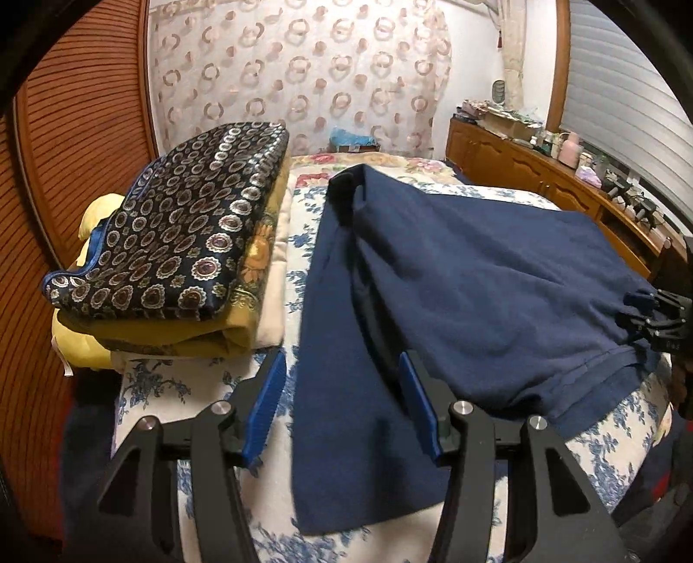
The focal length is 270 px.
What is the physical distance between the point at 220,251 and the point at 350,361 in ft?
0.323

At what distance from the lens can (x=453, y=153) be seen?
1914 mm

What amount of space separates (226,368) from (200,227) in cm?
8.9

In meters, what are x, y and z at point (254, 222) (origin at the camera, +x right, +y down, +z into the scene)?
(-0.061, -0.045, 0.171)

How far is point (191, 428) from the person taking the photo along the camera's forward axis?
66 mm

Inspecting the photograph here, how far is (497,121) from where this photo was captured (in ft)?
4.343

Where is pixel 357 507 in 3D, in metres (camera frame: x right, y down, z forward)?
(0.006, 0.105, 0.096)

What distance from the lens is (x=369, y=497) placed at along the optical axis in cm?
10.0

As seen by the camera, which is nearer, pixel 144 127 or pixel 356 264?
pixel 356 264

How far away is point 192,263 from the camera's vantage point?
0.121 metres

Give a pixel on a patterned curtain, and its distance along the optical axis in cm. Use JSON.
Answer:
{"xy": [303, 74], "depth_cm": 140.7}

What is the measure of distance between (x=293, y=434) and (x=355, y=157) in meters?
1.393

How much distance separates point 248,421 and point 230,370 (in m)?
0.088

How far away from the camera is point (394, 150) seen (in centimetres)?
189.9

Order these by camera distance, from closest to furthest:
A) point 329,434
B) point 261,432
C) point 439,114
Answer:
point 261,432 → point 329,434 → point 439,114

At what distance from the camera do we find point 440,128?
184.1cm

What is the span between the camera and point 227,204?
0.531 feet

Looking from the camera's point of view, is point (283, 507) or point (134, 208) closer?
point (283, 507)

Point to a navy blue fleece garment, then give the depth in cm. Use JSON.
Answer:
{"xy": [477, 277], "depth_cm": 19.7}

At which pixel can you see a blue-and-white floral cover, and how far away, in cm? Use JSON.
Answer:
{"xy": [303, 243], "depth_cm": 25.1}
